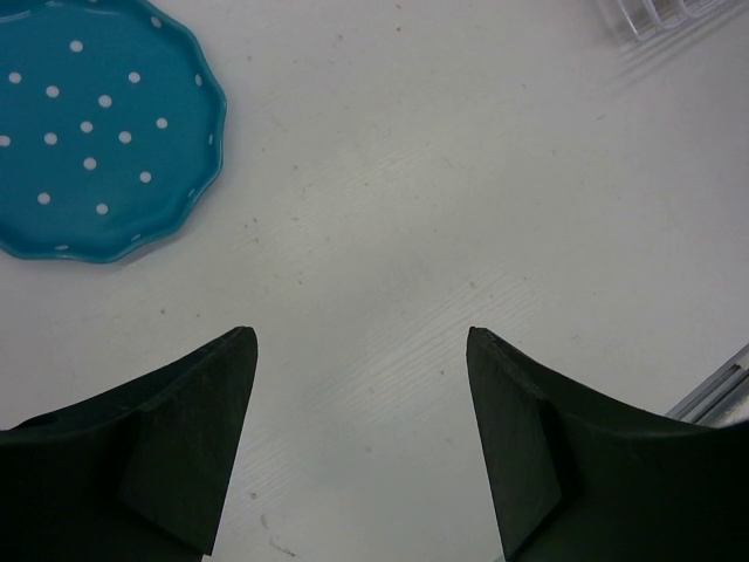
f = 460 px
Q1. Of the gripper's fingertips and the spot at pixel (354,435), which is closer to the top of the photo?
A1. the gripper's fingertips

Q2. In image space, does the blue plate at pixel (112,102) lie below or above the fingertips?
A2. above

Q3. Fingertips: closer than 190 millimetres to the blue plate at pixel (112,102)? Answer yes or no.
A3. no

